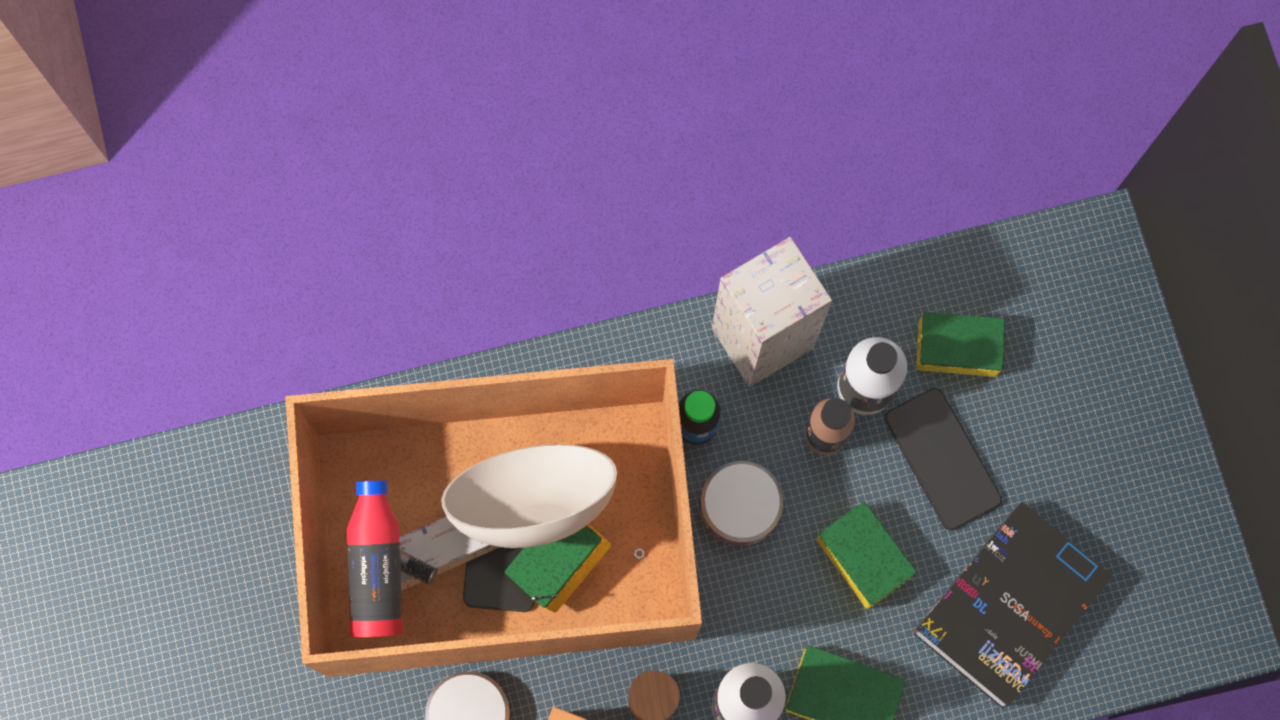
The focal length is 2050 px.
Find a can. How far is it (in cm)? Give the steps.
Pixel: (741, 503)
Opposite edges: (741, 461), (741, 545)
Span in the image = 545 - 461 = 84 px
Actual span ≈ 8.7 cm
Depth = focal length × actual span / span in the image = 2050 × 8.7 / 84 = 212.3 cm
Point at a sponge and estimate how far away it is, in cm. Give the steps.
Pixel: (865, 555)
Opposite edges: (839, 519), (892, 591)
Span in the image = √((892 - 839)² + (591 - 519)²) = 89 px
Actual span ≈ 9.0 cm
Depth = focal length × actual span / span in the image = 2050 × 9.0 / 89 = 207.3 cm
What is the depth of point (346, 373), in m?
2.991
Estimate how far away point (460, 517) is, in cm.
203.6
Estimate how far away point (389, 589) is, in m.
1.987
